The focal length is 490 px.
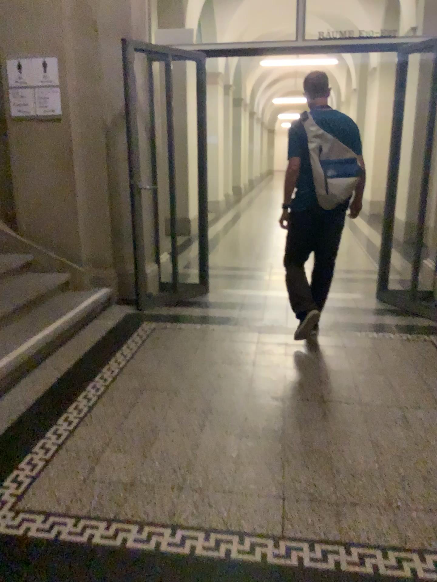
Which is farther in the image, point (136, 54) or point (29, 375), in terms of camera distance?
point (136, 54)

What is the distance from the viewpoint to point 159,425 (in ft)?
7.79

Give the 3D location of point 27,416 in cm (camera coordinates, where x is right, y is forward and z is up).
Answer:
(-96, 247, -66)

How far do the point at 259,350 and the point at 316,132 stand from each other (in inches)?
57.8

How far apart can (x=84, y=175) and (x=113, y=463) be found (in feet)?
9.04

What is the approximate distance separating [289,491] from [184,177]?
329 centimetres

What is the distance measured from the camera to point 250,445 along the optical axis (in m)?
2.21

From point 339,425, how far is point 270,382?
0.55 m

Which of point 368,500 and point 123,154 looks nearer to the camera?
point 368,500

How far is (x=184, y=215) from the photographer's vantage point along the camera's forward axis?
15.4 ft

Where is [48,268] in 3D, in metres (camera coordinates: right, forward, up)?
(-1.44, 4.15, 0.14)

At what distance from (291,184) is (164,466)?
2005 millimetres

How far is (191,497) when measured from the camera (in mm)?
1870

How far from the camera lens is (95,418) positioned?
8.00 feet

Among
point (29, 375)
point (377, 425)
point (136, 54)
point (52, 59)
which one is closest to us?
point (377, 425)

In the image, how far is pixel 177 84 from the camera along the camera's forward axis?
4371 mm

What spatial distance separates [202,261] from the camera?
4730mm

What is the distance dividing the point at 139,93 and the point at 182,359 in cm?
242

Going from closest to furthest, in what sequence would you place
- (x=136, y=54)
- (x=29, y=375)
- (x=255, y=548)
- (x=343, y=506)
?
(x=255, y=548) < (x=343, y=506) < (x=29, y=375) < (x=136, y=54)

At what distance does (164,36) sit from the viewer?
4.47m

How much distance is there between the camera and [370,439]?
2.26m

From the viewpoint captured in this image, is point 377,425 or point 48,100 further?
point 48,100

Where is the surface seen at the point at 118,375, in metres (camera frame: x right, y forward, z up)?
(-0.59, 2.92, -0.54)
